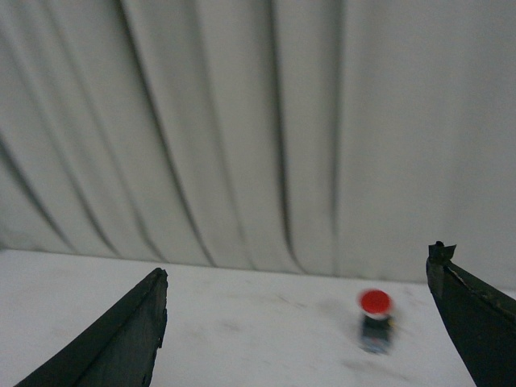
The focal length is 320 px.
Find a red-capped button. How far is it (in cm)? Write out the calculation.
Pixel: (375, 301)
Edge pixels: (359, 301), (391, 301)
Span in the image = 391 - 359 = 32 px
Physical span: about 3.6 cm
Distance from the camera = focal length * physical span / span in the image = 320 * 3.6 / 32 = 36.0 cm
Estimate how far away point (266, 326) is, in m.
0.46
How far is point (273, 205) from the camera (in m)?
0.47
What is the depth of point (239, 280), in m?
0.56
